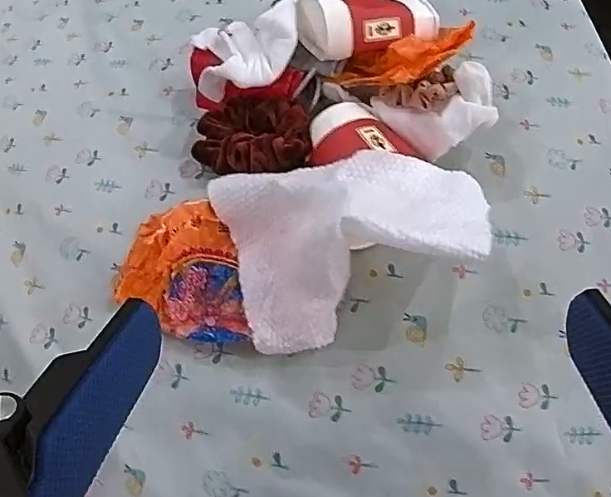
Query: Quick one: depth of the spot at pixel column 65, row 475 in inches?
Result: 3.1 inches.
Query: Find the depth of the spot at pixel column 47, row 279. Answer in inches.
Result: 13.3 inches.
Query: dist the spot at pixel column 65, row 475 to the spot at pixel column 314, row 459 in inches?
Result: 8.4 inches.
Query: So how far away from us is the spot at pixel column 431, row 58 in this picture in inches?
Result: 12.3 inches.
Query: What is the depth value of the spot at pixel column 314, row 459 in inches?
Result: 10.7 inches.
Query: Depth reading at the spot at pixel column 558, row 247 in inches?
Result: 12.1 inches.
